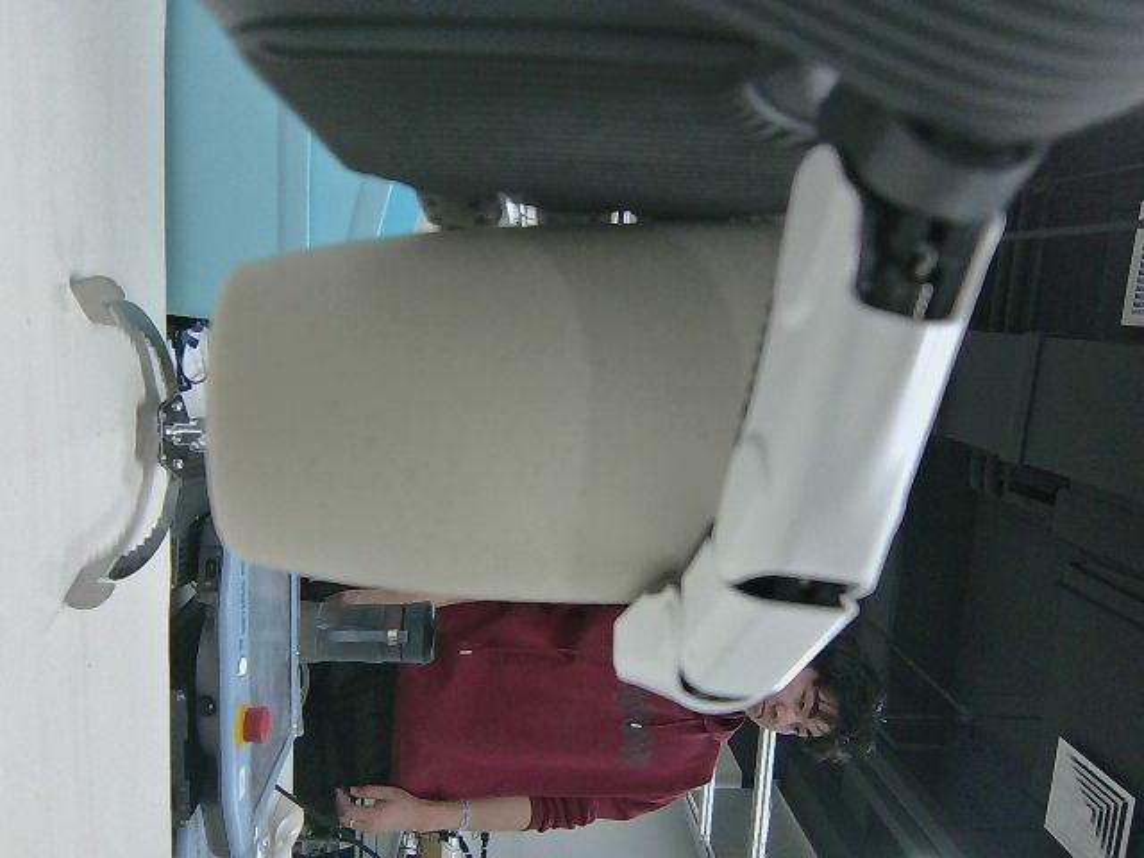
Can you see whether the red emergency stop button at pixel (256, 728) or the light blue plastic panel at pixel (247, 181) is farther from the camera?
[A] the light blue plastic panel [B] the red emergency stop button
[B] the red emergency stop button
